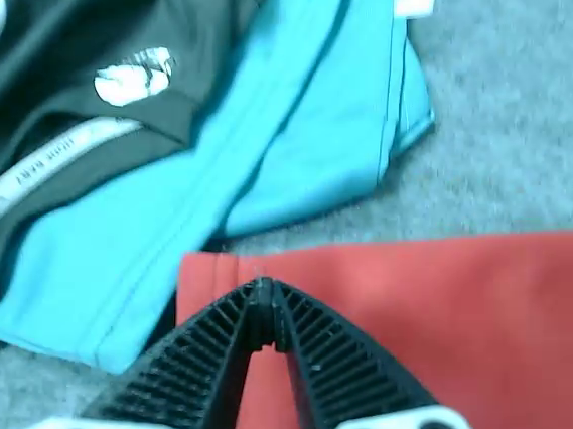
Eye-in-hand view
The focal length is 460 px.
- Which one is more in the foreground, point column 442, row 367 or point column 359, row 412? Reply in plain English.
- Point column 359, row 412 is closer.
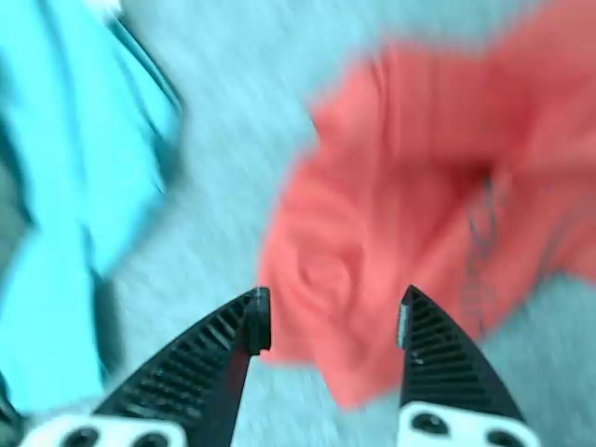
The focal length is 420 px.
- Which one is more in the foreground, point column 459, row 343 or point column 201, row 252? Reply in plain English.
- Point column 459, row 343 is closer.
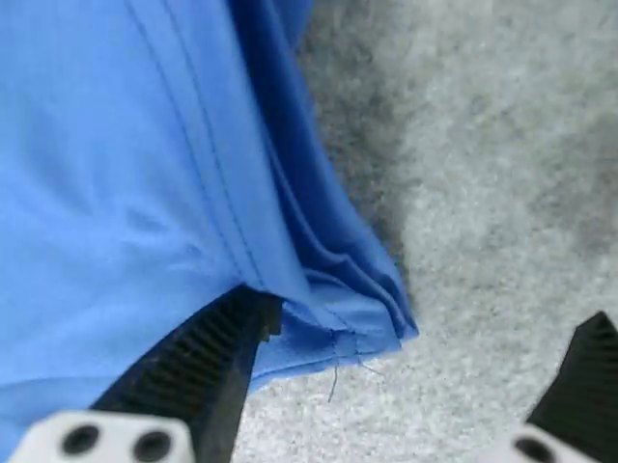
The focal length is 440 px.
- Which one is more in the foreground, point column 121, row 322 or point column 514, row 177? Reply in plain English.
- Point column 514, row 177 is closer.
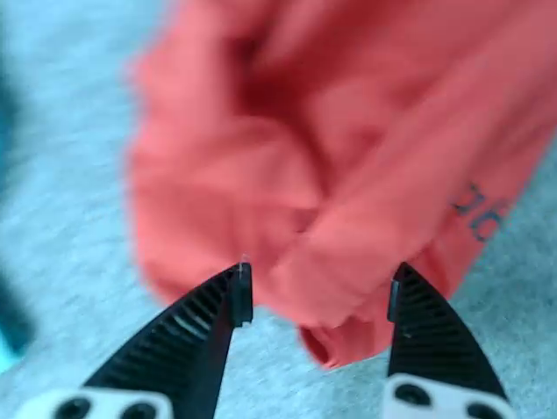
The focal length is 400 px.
- Which one is more in the foreground, point column 362, row 379 or point column 244, row 292? Reply in plain English.
- Point column 244, row 292 is closer.
